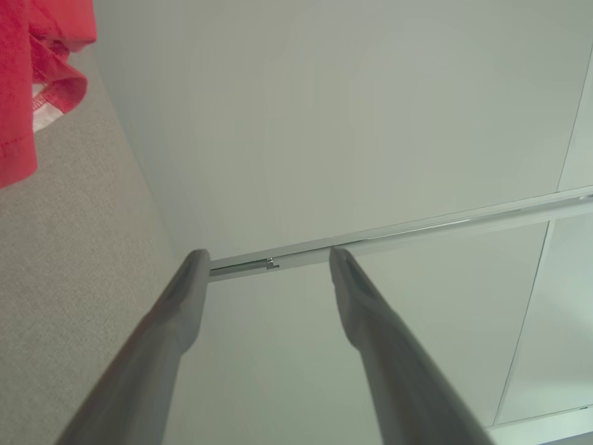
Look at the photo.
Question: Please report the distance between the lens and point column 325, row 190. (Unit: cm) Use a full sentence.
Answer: Measured from the camera, point column 325, row 190 is 65.2 cm away.

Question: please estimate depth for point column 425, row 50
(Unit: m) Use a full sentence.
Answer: Point column 425, row 50 lies at roughly 0.543 m from the camera.

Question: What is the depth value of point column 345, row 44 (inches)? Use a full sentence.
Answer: From the viewpoint of this photo, point column 345, row 44 is 20.9 in away.

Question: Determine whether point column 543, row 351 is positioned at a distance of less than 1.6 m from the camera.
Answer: yes

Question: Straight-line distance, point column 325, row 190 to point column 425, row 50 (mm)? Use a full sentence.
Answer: Going straight from point column 325, row 190 to point column 425, row 50 covers 310 mm.

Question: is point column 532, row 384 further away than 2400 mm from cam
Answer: no

